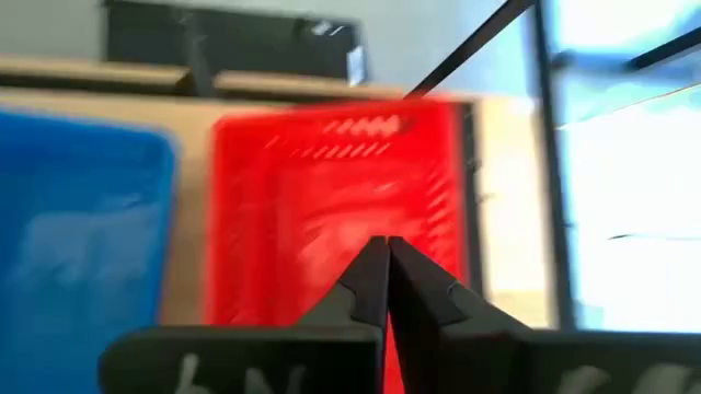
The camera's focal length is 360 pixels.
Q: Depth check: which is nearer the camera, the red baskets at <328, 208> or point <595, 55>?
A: The red baskets at <328, 208> is in front.
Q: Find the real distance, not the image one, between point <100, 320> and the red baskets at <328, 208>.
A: approx 16.4 cm
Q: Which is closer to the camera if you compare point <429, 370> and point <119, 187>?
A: It's point <429, 370>.
